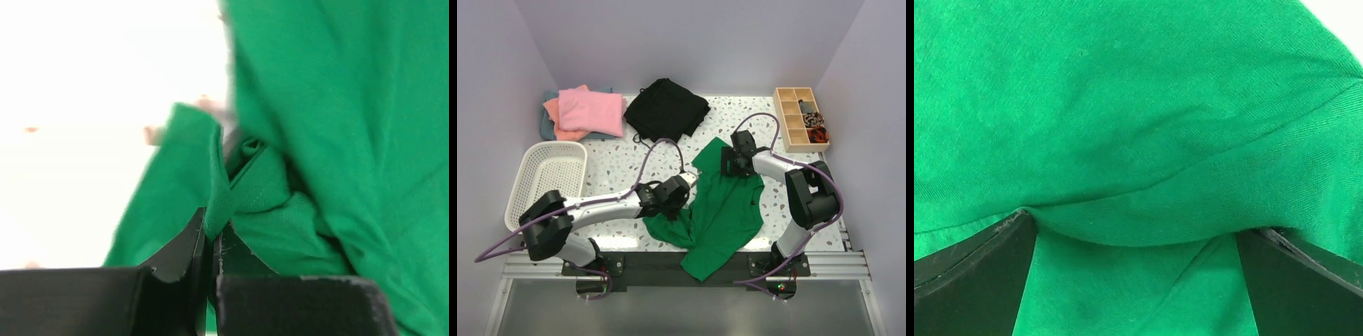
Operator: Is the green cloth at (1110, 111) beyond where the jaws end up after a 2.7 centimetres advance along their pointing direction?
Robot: No
